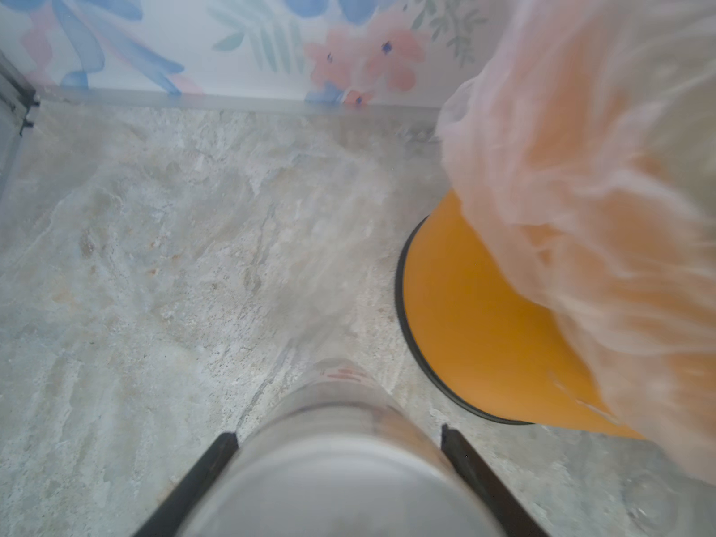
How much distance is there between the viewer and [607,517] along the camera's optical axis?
0.289 metres

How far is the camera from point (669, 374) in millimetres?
94

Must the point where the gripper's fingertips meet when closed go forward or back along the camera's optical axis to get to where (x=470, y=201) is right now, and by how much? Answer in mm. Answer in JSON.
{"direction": "forward", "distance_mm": 65}

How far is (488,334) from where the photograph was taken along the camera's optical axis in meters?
0.195

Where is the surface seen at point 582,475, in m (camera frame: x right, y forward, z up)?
(0.213, 0.297, -0.185)

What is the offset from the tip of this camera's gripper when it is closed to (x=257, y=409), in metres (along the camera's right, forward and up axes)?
(-0.087, 0.173, -0.069)

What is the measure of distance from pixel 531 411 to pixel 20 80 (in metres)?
0.619

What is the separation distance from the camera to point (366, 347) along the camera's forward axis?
0.301 metres

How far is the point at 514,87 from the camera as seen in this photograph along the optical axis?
0.127 metres

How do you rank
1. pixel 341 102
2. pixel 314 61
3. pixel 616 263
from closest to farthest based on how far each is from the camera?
1. pixel 616 263
2. pixel 314 61
3. pixel 341 102

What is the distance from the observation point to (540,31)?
11.6 centimetres

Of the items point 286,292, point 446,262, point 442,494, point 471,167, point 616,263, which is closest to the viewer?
point 442,494

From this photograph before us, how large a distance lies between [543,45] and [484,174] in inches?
1.84

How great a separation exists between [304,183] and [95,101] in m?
0.268

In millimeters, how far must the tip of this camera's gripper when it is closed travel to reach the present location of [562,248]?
96

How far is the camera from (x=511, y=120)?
12.9 centimetres

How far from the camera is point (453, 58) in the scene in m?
0.375

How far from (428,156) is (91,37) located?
0.400 metres

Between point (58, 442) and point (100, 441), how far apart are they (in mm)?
34

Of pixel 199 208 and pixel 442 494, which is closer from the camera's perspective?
pixel 442 494

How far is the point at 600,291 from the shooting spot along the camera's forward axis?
0.100m

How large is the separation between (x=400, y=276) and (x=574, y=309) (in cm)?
21.7

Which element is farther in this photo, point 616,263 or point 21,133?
point 21,133

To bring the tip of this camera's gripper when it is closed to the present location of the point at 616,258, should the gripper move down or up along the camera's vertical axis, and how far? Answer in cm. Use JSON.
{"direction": "up", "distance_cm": 5.5}

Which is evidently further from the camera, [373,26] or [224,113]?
[224,113]

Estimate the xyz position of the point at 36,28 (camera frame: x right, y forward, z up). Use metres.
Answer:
(-0.341, 0.300, 0.239)

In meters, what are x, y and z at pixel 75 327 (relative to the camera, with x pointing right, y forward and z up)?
(-0.265, 0.263, -0.052)
